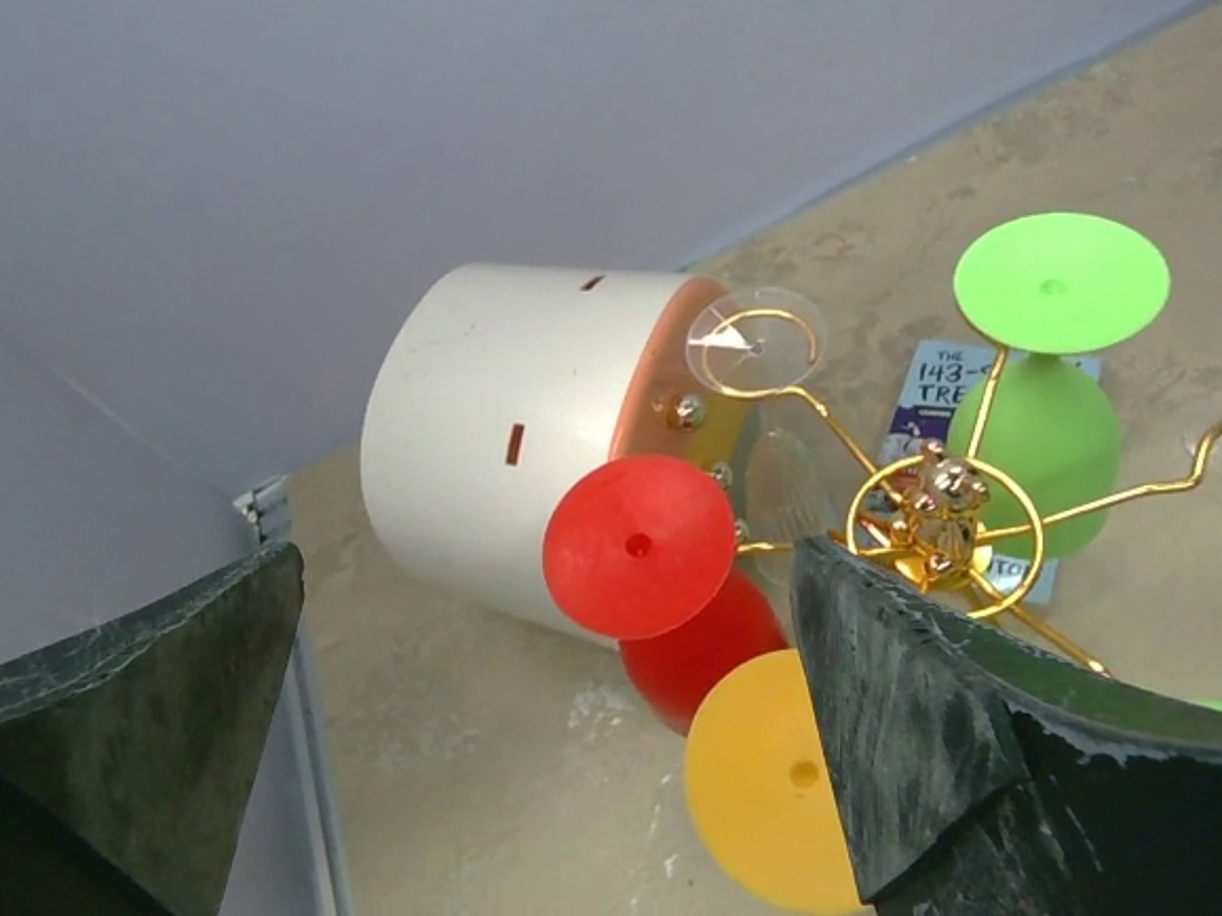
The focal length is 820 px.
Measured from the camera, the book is 64.0 cm away.
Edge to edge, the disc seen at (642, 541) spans 7.4 cm.
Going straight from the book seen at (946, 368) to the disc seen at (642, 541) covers 42.4 cm.
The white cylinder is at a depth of 45.2 cm.
